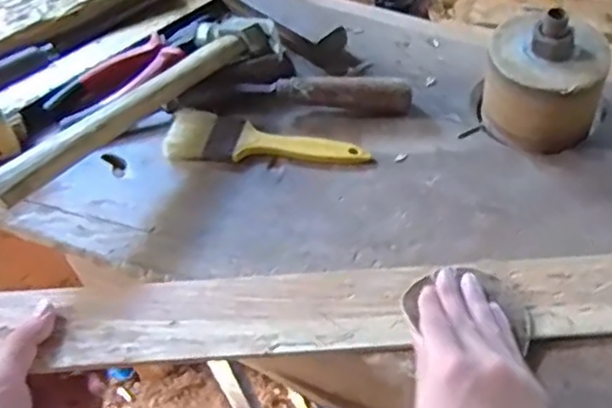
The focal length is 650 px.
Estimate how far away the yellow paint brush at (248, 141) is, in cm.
58.4
